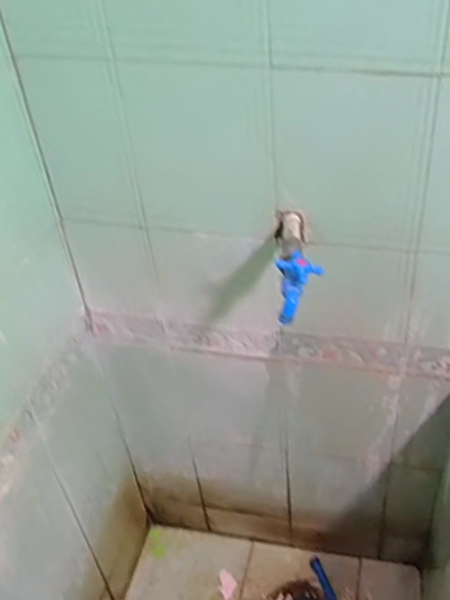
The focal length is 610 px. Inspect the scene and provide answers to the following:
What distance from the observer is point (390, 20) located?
0.651 meters

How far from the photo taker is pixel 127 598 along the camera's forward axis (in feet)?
4.759

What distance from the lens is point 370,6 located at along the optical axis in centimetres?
64.7

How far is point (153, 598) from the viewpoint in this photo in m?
1.436

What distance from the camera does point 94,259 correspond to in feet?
3.344

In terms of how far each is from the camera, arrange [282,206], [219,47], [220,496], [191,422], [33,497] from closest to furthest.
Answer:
1. [219,47]
2. [282,206]
3. [33,497]
4. [191,422]
5. [220,496]

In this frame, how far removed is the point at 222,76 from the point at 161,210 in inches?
9.27

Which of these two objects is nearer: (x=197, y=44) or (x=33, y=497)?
(x=197, y=44)

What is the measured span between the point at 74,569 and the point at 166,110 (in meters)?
0.883

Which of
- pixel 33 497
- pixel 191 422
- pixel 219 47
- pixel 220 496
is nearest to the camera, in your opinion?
pixel 219 47

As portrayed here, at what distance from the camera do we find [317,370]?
1.046 meters

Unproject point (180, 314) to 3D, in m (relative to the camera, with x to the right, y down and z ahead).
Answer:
(-0.071, 0.023, 1.043)

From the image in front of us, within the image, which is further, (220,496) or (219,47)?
(220,496)

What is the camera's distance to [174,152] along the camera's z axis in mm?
848

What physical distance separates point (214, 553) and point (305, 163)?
3.442ft

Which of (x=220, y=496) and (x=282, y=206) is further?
(x=220, y=496)

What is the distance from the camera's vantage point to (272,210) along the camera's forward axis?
33.78 inches

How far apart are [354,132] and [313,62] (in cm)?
10.3

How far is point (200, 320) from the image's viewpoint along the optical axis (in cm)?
104.2

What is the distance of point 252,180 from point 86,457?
658 millimetres

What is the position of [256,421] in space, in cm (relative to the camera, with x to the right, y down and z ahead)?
(6.5, 23.3, 118.9)

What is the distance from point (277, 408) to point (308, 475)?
213 mm

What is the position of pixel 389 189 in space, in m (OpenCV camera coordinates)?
(0.223, -0.150, 0.795)
